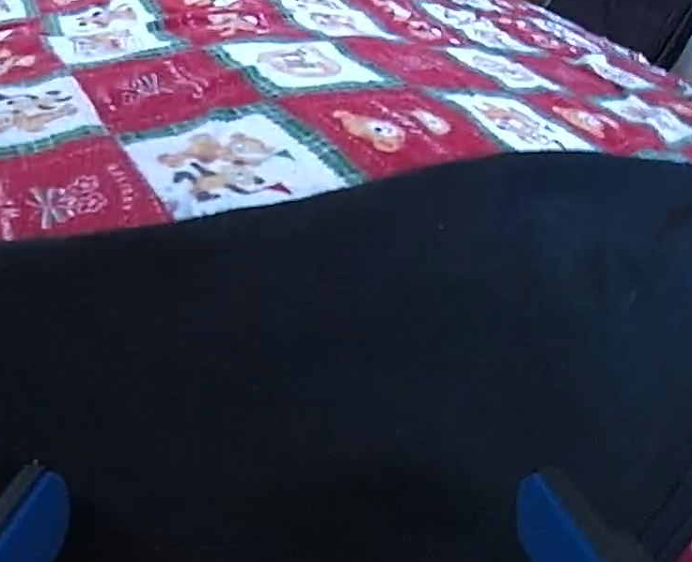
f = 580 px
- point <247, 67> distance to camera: 31.8 cm
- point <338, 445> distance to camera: 12.7 cm
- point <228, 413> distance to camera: 12.4 cm
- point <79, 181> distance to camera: 20.5 cm
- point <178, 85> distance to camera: 28.9 cm
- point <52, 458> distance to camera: 10.3 cm
